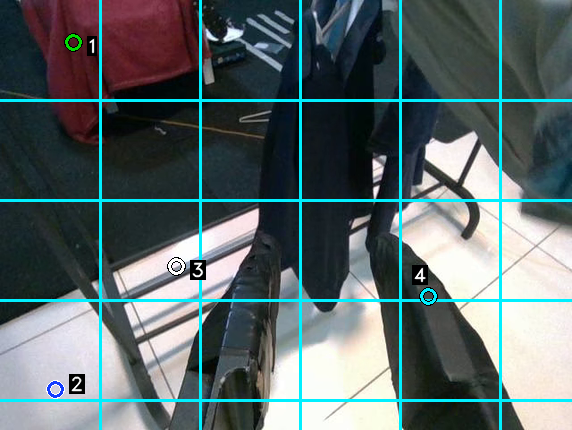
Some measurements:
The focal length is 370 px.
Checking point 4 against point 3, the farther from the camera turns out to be point 3.
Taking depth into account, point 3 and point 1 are seventy-six centimetres apart.
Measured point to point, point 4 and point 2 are ninety centimetres apart.
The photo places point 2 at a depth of seventy-four centimetres.
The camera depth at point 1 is one hundred nine centimetres.
